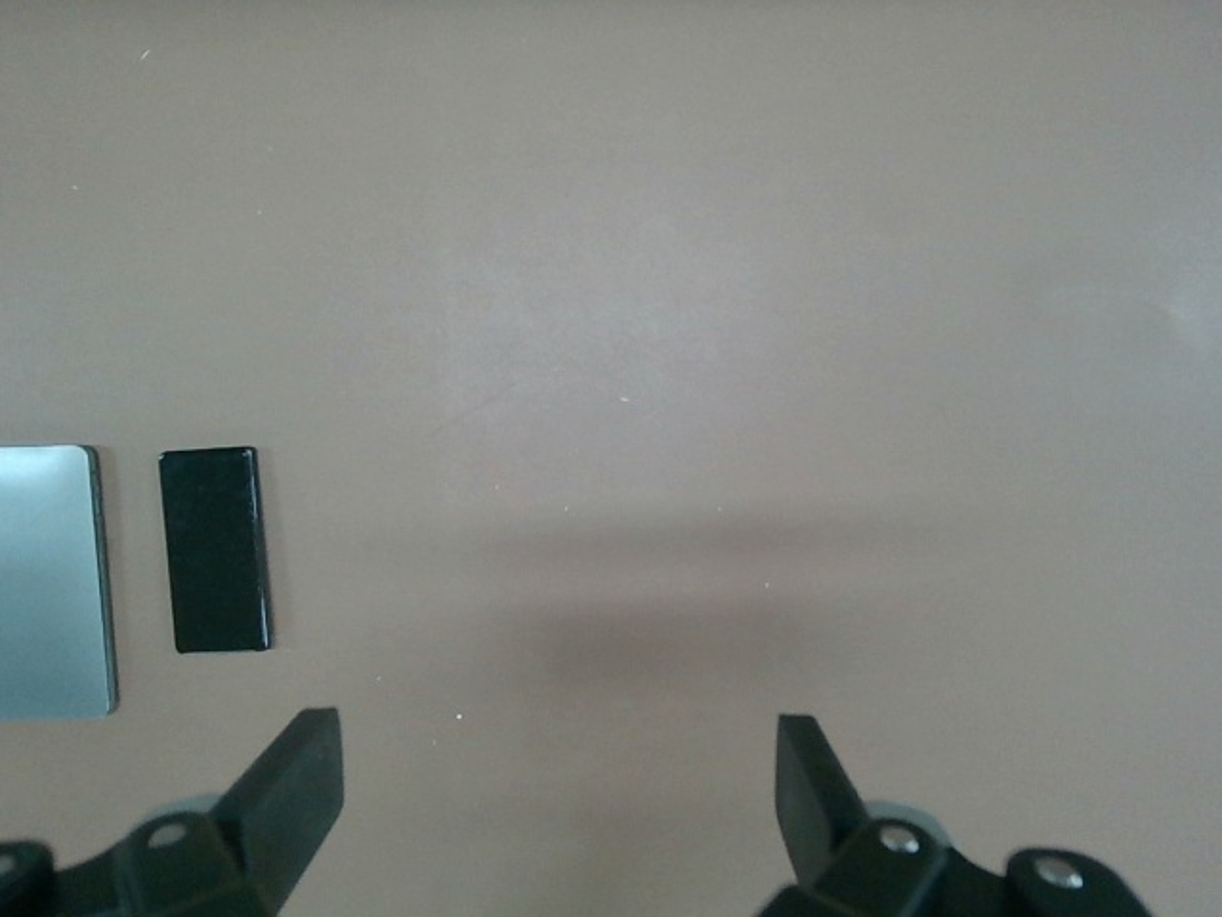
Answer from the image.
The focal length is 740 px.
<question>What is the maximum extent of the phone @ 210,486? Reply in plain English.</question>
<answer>At its longest, the phone @ 210,486 measures roughly 15.4 centimeters.</answer>
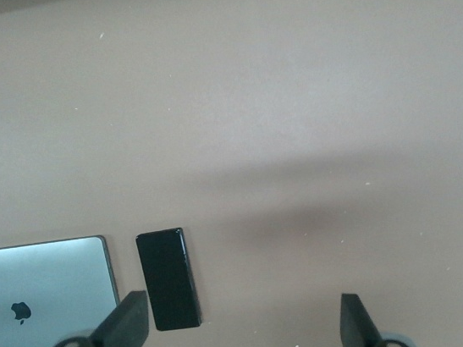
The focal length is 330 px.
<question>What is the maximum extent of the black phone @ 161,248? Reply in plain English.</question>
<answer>At its longest, the black phone @ 161,248 measures roughly 15.9 centimeters.</answer>
